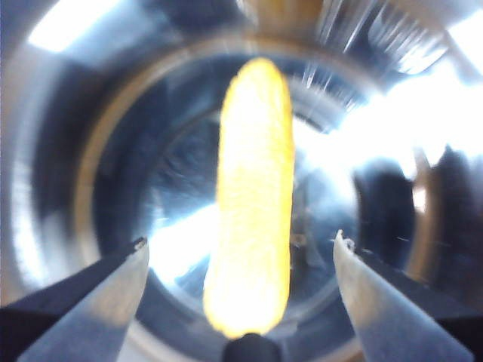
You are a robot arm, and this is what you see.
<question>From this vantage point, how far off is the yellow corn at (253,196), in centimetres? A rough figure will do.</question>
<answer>17</answer>
